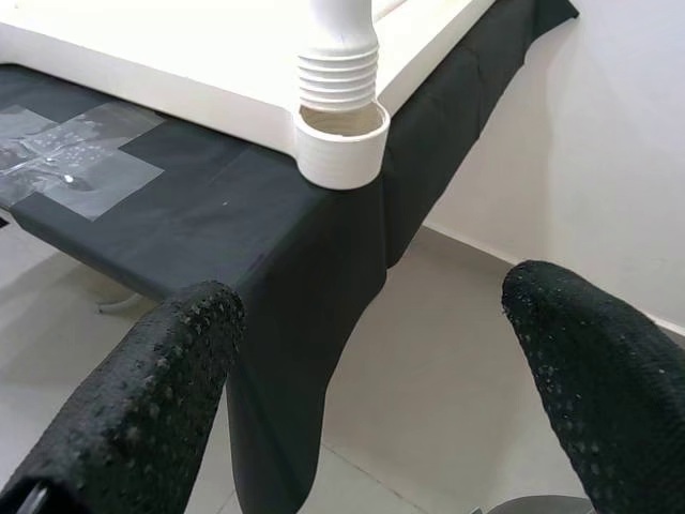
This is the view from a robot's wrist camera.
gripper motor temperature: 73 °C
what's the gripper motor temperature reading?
73 °c
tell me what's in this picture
two dark textured gripper fingers reach toward a table with a black cover, where a ribbed white post sits above a white corner socket on a white panel, with a clear plastic bag off to the left.
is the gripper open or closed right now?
it's open, with the two fingers spread well apart.
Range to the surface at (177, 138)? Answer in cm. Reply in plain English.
The camera is 30.0 centimetres from the surface at (177, 138).
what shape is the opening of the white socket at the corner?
it's round, like a short open cylinder.
